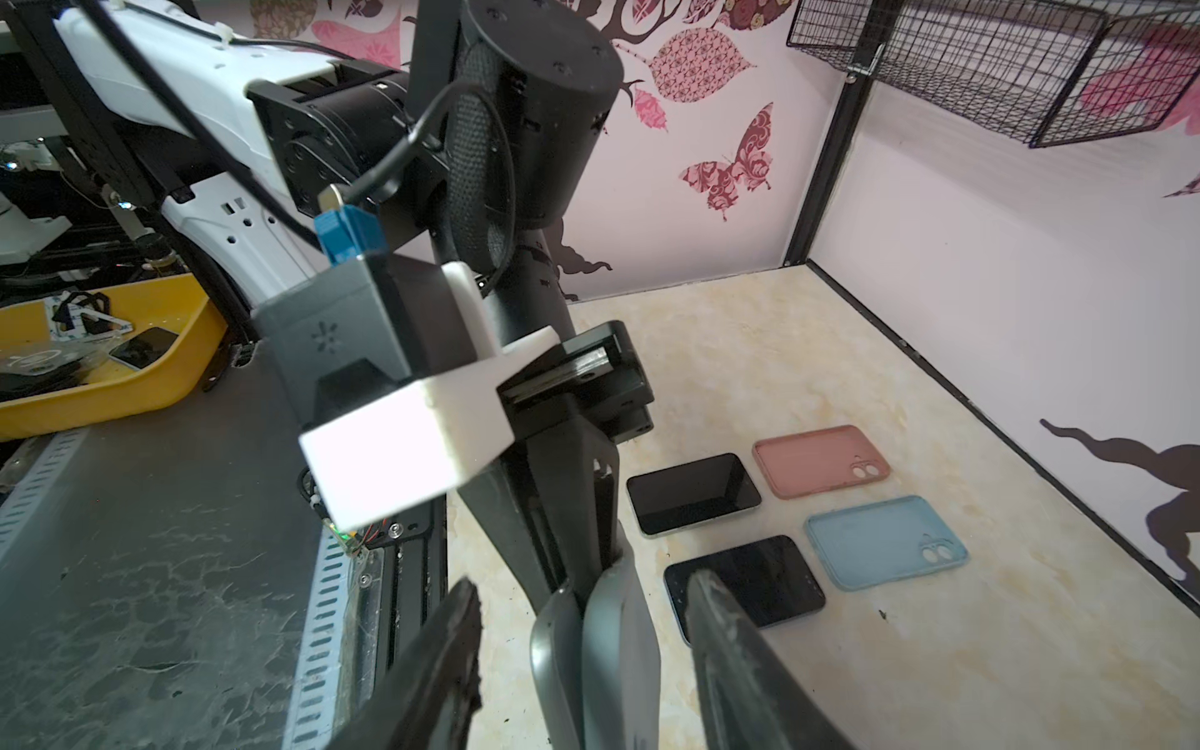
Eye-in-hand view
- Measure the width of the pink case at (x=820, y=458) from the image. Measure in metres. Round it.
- About 0.08m
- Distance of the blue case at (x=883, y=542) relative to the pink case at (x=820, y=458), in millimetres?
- About 103mm
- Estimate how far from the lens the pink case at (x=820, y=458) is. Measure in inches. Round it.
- About 21in
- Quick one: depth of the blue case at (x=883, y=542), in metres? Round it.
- About 0.45m
